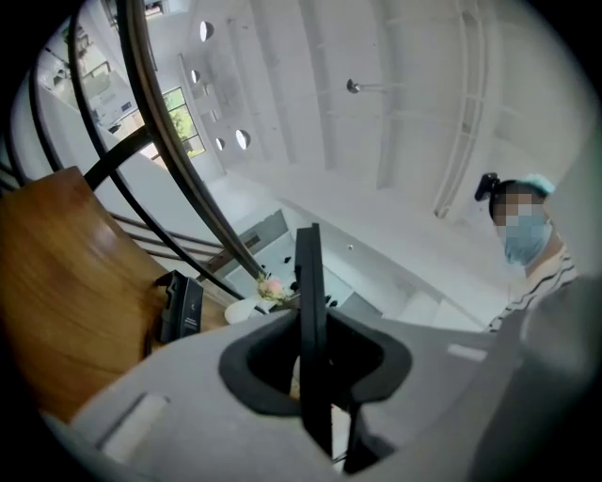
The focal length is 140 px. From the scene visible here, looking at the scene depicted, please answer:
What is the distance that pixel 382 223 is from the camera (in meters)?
2.031

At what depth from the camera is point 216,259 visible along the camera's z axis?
2.180 metres

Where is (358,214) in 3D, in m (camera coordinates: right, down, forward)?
(0.863, -0.422, 2.261)

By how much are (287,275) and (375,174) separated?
132.48 inches

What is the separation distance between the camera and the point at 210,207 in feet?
1.602

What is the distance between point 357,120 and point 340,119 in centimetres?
42.7

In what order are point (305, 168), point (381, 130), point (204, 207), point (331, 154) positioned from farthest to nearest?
point (305, 168), point (331, 154), point (381, 130), point (204, 207)

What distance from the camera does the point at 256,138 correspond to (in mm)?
4009

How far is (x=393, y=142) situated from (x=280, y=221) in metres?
3.441

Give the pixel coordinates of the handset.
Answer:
(308,278)

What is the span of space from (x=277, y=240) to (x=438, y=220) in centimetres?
409.0

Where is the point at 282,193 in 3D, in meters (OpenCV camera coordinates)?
(-0.558, -1.074, 3.193)

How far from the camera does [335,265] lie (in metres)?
3.998

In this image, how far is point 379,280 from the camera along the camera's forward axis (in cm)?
353.1

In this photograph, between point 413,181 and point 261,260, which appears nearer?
point 413,181

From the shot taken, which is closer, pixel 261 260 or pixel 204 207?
pixel 204 207

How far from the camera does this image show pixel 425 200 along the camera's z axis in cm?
213.9

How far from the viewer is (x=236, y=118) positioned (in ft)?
11.750

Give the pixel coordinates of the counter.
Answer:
[67, 281]
